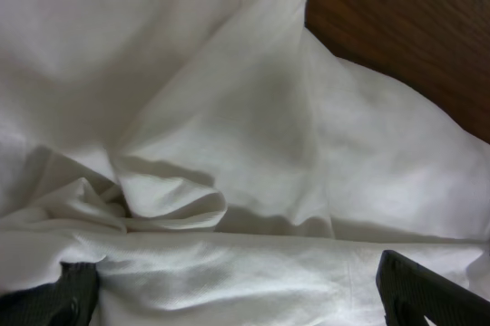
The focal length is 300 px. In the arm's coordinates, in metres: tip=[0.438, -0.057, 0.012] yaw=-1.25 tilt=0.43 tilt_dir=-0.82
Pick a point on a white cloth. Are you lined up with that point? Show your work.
White cloth: at (256, 139)
Going straight down, the gripper lands at: (217, 240)
Error right in the image ≈ 0.020 m
Error up in the image ≈ 0.037 m
Image right, in the arm's axes = (cos(yaw), sin(yaw)) = (cos(-1.25), sin(-1.25)) = (0.315, -0.949)
Image up, in the arm's axes = (-sin(yaw), cos(yaw)) = (0.949, 0.315)
Move = error right × image right + error up × image up = 0.020 × (0.315, -0.949) + 0.037 × (0.949, 0.315) = (0.041, -0.007) m
Goal = tip + move = (0.438, -0.057) + (0.041, -0.007) = (0.479, -0.064) m
Length of the move = √(0.041² + (-0.007)²) = 0.042 m
Lined up (within 0.02 m)? 0.042 ≥ 0.02, so no
